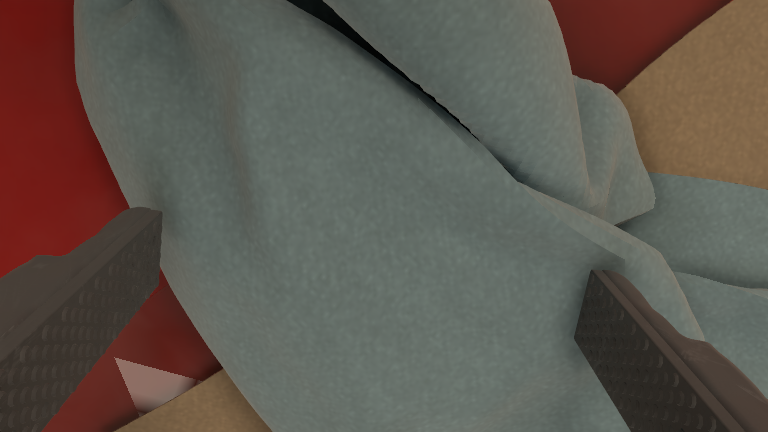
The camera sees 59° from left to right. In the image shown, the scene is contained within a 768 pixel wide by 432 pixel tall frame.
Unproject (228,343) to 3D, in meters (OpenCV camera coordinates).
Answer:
(-0.052, 0.042, 0.226)

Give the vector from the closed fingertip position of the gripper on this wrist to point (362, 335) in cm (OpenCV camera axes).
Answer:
(-0.4, 1.8, 0.1)

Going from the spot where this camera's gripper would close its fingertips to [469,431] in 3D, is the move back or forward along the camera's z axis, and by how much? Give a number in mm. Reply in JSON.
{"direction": "forward", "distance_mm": 20}

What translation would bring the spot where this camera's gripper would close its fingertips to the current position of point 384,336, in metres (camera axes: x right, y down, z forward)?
(0.003, 0.019, 0.003)

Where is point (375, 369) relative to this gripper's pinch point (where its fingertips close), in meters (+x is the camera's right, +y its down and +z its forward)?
(0.000, 0.029, 0.004)

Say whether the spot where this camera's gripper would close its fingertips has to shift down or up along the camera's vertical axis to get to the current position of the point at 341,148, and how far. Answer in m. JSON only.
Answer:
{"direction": "up", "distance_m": 0.038}

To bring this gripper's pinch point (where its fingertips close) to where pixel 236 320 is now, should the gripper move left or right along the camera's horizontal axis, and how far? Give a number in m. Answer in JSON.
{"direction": "left", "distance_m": 0.045}

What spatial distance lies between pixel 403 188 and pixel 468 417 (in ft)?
0.27

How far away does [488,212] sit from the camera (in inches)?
7.66

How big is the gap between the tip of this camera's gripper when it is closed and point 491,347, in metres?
0.04

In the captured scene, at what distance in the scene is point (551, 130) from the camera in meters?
0.19

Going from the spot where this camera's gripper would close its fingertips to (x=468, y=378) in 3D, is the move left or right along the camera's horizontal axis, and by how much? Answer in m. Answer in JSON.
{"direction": "right", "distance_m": 0.030}

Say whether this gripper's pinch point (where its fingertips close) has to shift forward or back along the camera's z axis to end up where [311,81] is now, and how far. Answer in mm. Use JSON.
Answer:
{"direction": "back", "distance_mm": 22}

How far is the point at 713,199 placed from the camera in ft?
0.82

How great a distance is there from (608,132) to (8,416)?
18.5 cm

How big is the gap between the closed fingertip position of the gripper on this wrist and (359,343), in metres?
0.02

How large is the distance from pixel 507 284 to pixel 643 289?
43 mm

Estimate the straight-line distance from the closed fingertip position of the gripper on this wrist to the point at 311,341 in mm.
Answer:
28

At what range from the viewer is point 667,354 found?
0.15m

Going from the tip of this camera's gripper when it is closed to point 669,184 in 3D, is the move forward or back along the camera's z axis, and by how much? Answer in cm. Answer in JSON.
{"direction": "forward", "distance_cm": 4.1}
